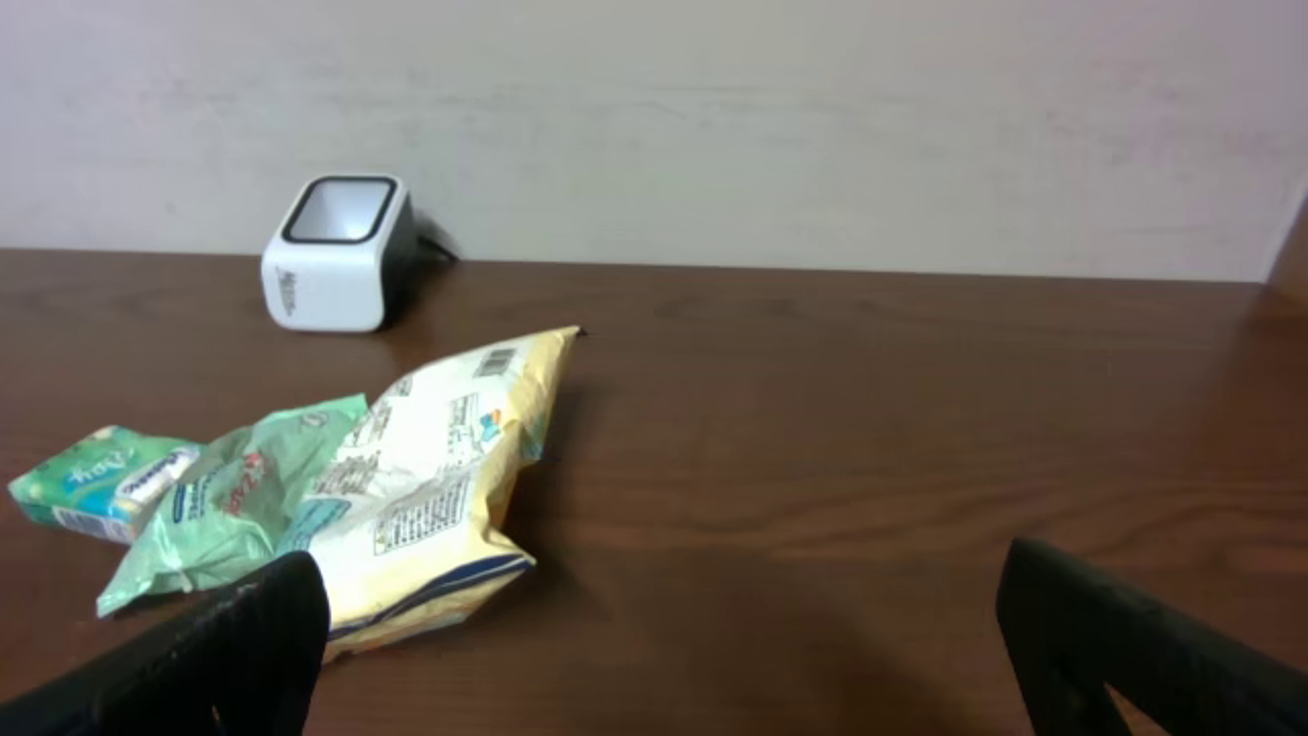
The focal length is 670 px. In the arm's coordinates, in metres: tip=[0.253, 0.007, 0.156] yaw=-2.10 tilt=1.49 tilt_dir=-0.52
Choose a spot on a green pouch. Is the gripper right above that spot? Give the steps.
Green pouch: pixel (227, 501)
Going straight down, the gripper lands: below the picture
Gap right in the picture ≈ -0.181 m
Gap up in the picture ≈ 0.150 m
Picture right, in the arm's axes = (cos(yaw), sin(yaw)) = (cos(-2.10), sin(-2.10)) = (-0.505, -0.863)
Picture up, in the arm's axes = (-sin(yaw), cos(yaw)) = (0.863, -0.505)
Move = gap right × picture right + gap up × picture up = -0.181 × (-0.505, -0.863) + 0.150 × (0.863, -0.505) = (0.221, 0.080) m
Target = tip + move = (0.253, 0.007) + (0.221, 0.080) = (0.474, 0.087) m
Length of the move = √(0.221² + 0.080²) = 0.235 m
Lined up (within 0.02 m)? 0.235 ≥ 0.02, so no
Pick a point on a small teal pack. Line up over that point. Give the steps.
Small teal pack: pixel (92, 481)
Going straight down, the gripper lands: below the picture
Gap right in the picture ≈ -0.265 m
Gap up in the picture ≈ 0.175 m
Picture right, in the arm's axes = (cos(yaw), sin(yaw)) = (cos(-2.10), sin(-2.10)) = (-0.505, -0.863)
Picture up, in the arm's axes = (-sin(yaw), cos(yaw)) = (0.863, -0.505)
Move = gap right × picture right + gap up × picture up = -0.265 × (-0.505, -0.863) + 0.175 × (0.863, -0.505) = (0.285, 0.140) m
Target = tip + move = (0.253, 0.007) + (0.285, 0.140) = (0.538, 0.147) m
Length of the move = √(0.285² + 0.140²) = 0.318 m
Lined up already (within 0.02 m)? 0.318 ≥ 0.02, so no
